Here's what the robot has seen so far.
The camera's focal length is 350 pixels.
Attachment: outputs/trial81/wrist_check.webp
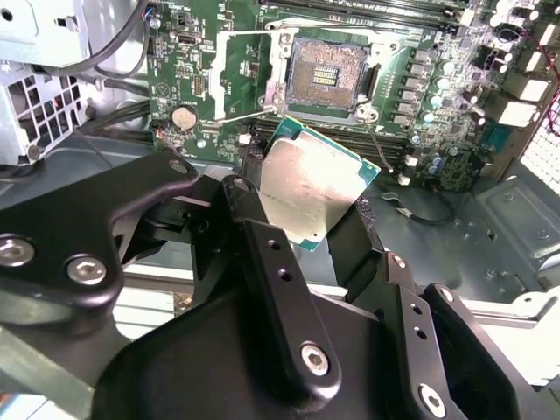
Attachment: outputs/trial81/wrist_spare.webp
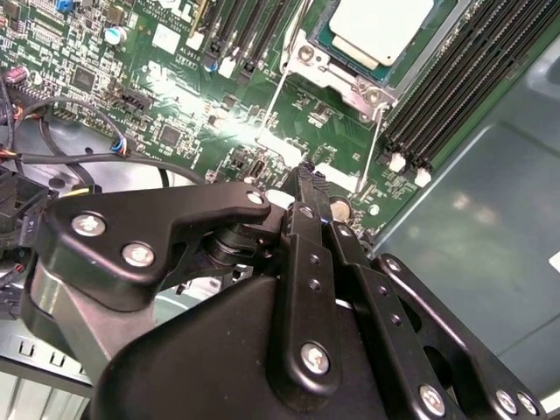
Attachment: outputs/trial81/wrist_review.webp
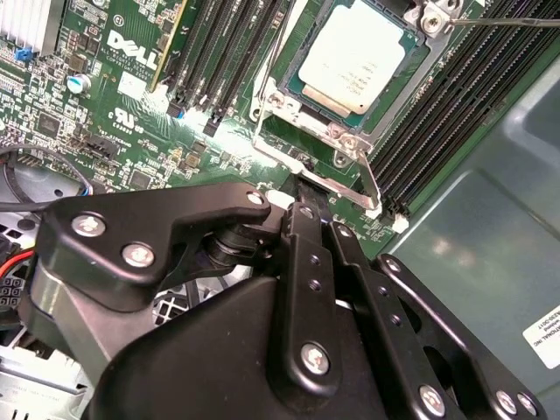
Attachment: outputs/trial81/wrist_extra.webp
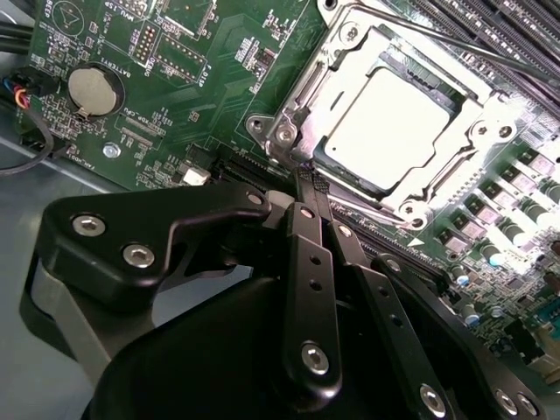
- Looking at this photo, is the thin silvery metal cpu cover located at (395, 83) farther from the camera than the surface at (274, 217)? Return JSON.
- {"result": true}
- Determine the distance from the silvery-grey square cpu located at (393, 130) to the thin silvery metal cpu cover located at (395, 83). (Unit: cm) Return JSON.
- {"result_cm": 1.9}
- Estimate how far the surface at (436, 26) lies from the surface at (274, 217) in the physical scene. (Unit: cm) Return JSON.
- {"result_cm": 9.6}
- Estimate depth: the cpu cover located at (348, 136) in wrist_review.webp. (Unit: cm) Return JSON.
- {"result_cm": 19.3}
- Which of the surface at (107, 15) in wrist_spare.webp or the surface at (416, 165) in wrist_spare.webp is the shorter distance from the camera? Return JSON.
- {"result": "surface at (107, 15) in wrist_spare.webp"}
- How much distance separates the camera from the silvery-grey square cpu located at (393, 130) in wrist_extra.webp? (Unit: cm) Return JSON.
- {"result_cm": 14.6}
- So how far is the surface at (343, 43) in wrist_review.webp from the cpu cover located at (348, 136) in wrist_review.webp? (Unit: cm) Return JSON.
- {"result_cm": 4.8}
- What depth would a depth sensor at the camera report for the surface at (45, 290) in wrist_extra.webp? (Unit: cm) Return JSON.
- {"result_cm": 7.3}
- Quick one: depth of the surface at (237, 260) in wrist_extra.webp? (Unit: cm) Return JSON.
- {"result_cm": 11.1}
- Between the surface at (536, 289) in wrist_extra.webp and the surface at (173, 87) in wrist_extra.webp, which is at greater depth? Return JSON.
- {"result": "surface at (536, 289) in wrist_extra.webp"}
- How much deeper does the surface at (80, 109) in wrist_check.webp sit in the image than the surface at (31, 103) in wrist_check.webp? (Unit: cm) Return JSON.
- {"result_cm": 6.0}
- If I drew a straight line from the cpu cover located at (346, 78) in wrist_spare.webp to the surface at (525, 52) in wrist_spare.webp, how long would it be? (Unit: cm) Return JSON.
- {"result_cm": 10.0}
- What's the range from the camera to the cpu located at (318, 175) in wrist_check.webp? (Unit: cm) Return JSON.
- {"result_cm": 14.2}
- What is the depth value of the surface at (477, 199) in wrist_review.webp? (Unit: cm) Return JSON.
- {"result_cm": 18.5}
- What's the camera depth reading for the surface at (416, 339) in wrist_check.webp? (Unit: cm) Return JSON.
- {"result_cm": 8.3}
